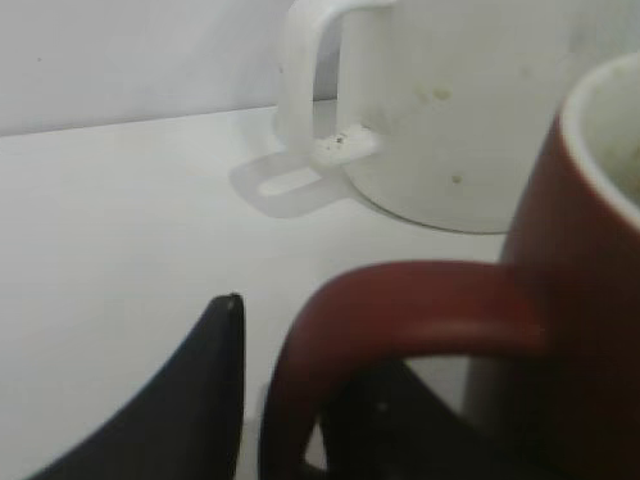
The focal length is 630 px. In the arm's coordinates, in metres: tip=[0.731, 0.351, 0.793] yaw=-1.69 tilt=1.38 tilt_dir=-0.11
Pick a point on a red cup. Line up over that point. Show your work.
Red cup: pixel (580, 295)
Going straight down, the gripper lands at: (282, 447)
Gap right in the image ≈ 0.030 m
Gap up in the image ≈ -0.035 m (measured parallel to the ground, though from here the point appears above the landing spot)
Image right, in the arm's axes = (cos(yaw), sin(yaw)) = (cos(-1.69), sin(-1.69)) = (-0.119, -0.993)
Image up, in the arm's axes = (-sin(yaw), cos(yaw)) = (0.993, -0.119)
Move = gap right × image right + gap up × image up = 0.030 × (-0.119, -0.993) + (-0.035) × (0.993, -0.119) = (-0.038, -0.026) m
Target = tip + move = (0.731, 0.351) + (-0.038, -0.026) = (0.693, 0.325) m
Distance to move = √((-0.038)² + (-0.026)²) = 0.046 m
Lined up already (within 0.02 m)? 0.046 ≥ 0.02, so no
